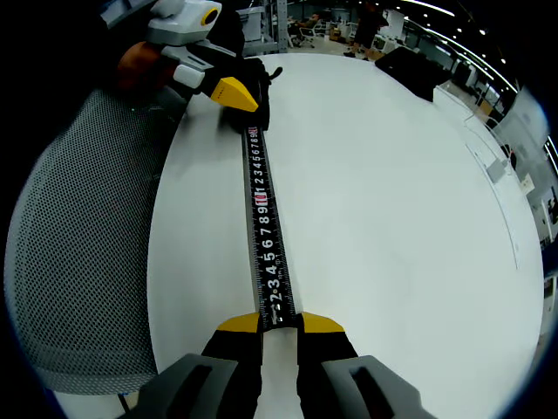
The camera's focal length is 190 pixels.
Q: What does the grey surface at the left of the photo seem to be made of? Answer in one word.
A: Mesh
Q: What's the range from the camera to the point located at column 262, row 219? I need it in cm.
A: 14.0
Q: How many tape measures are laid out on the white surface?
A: One
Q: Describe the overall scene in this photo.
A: A black tape measure with white numbers is stretched out across a white tabletop, with yellow-tipped gripper jaws at the near end and another yellow-tipped device at the far end. A grey mesh surface is on the left. The background looks like an indoor workspace with chairs and ceiling lights.
